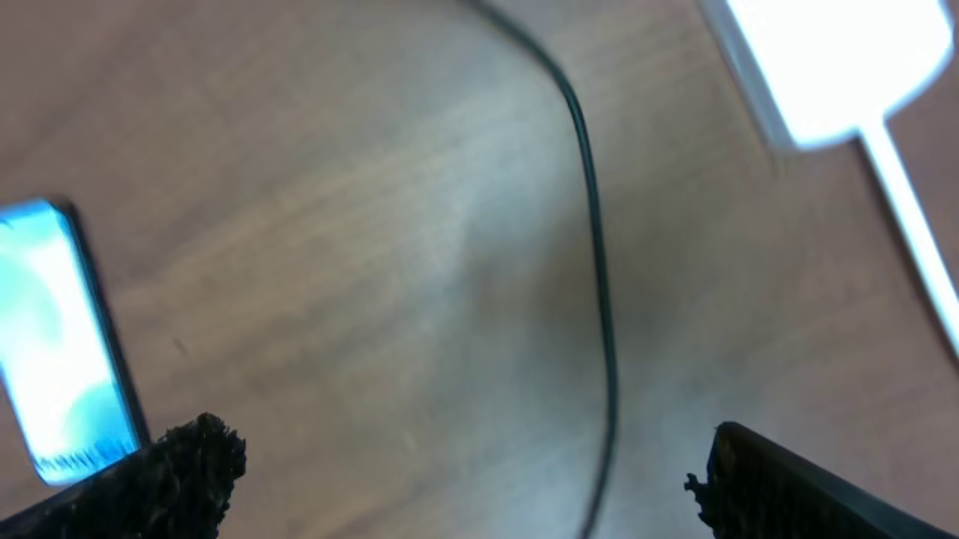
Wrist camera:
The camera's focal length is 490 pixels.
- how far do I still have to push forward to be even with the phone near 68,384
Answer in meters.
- The phone near 68,384 is 0.147 m ahead.
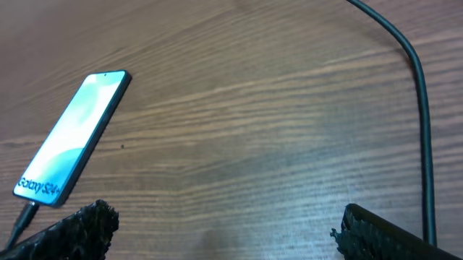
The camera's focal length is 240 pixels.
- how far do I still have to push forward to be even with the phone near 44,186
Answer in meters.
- The phone near 44,186 is 0.105 m ahead.
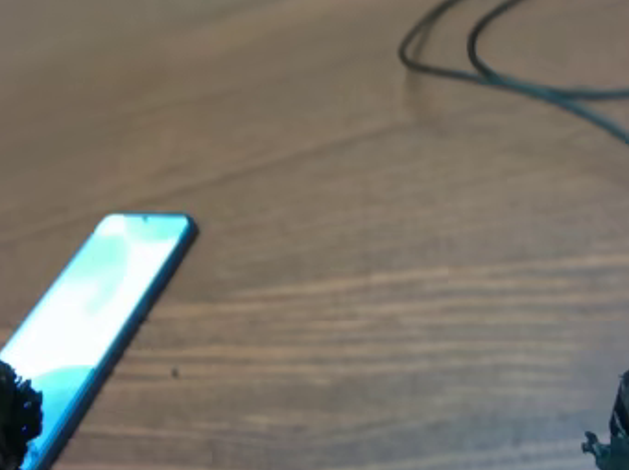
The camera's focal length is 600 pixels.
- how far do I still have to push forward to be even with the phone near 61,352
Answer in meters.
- The phone near 61,352 is 0.167 m ahead.
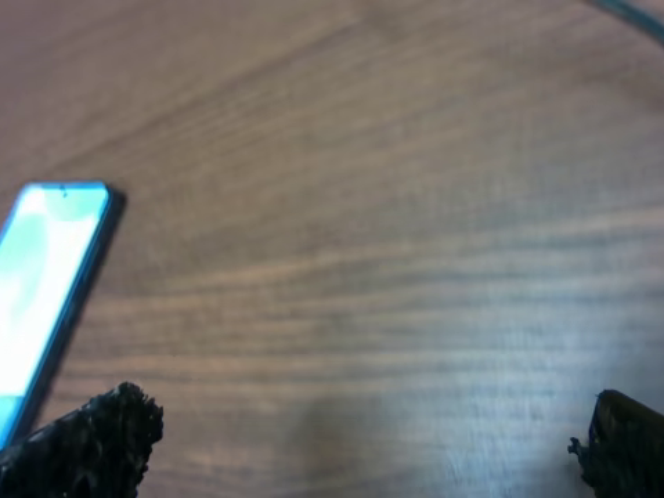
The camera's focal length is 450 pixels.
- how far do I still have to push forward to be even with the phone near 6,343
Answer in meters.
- The phone near 6,343 is 0.094 m ahead.
